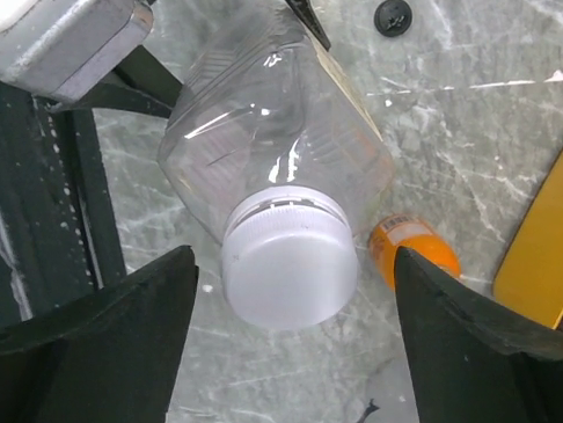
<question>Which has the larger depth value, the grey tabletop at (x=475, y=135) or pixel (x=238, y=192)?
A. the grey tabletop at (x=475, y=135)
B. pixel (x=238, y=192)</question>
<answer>A. the grey tabletop at (x=475, y=135)</answer>
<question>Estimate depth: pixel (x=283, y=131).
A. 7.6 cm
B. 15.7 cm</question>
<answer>B. 15.7 cm</answer>
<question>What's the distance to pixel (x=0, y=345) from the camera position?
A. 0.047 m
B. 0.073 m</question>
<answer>B. 0.073 m</answer>
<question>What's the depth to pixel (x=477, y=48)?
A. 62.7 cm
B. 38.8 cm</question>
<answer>B. 38.8 cm</answer>
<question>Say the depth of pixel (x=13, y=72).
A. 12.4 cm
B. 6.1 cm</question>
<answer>A. 12.4 cm</answer>
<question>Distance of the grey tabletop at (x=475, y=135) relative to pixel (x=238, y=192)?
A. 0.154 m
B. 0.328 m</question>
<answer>B. 0.328 m</answer>
